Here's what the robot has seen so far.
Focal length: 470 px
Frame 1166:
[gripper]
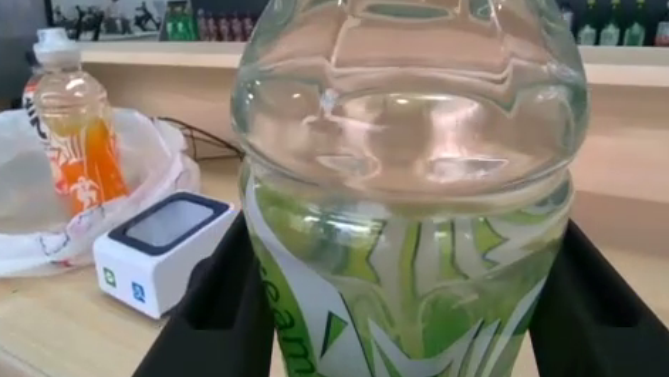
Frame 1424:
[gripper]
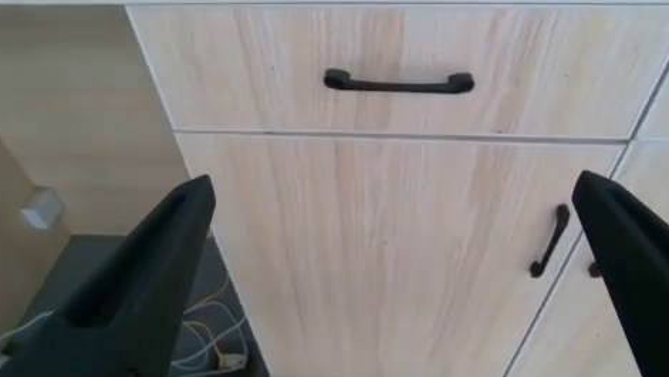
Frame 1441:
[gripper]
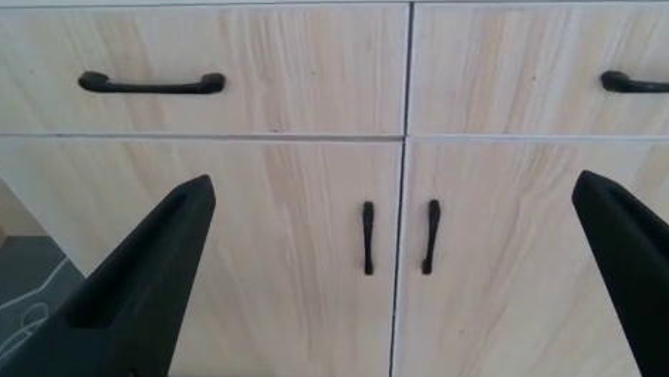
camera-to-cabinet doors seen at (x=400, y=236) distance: 56.7 cm
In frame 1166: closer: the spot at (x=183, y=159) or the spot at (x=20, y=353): the spot at (x=20, y=353)
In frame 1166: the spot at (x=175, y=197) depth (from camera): 49.3 cm
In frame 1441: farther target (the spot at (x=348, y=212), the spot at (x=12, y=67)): the spot at (x=348, y=212)
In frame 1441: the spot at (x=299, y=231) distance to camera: 56.9 cm
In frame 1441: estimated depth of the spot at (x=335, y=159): 47.5 cm
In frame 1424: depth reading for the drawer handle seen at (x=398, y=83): 40.6 cm
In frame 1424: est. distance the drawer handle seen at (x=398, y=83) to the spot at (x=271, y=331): 55.8 cm
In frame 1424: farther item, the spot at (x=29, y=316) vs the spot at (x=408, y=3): the spot at (x=29, y=316)
